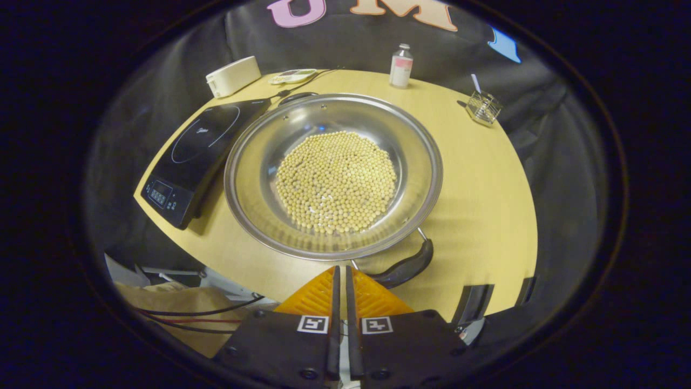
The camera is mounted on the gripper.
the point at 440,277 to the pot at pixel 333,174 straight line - 22.8 centimetres.
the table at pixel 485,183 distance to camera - 25.7 centimetres.
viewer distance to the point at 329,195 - 23.8 centimetres.
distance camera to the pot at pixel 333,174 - 25.3 centimetres.
